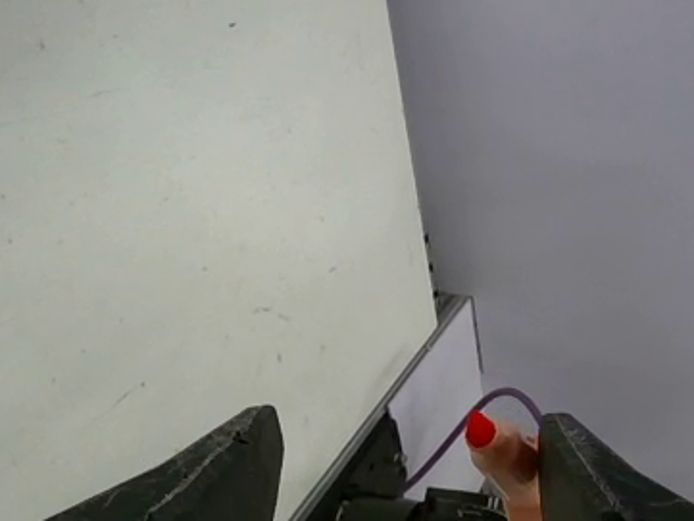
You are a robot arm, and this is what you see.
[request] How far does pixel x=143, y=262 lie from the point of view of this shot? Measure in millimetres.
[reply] 384 mm
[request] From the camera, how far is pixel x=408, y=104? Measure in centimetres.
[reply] 68.2 cm
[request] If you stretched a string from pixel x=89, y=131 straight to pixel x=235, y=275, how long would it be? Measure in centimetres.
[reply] 12.1 cm
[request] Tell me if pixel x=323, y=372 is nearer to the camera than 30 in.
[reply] Yep
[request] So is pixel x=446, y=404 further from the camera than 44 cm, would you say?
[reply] Yep
